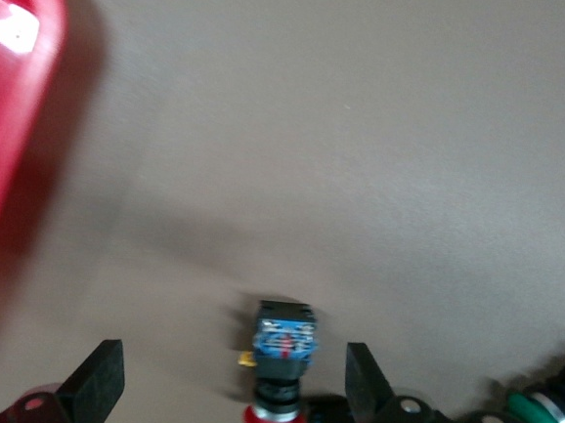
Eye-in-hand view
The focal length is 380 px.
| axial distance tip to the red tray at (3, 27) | 5.5 cm |
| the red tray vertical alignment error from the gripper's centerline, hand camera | Up 16.4 cm |
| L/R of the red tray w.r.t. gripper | Left |
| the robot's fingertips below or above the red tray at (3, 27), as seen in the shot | Below |
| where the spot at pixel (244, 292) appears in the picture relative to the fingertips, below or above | Above |
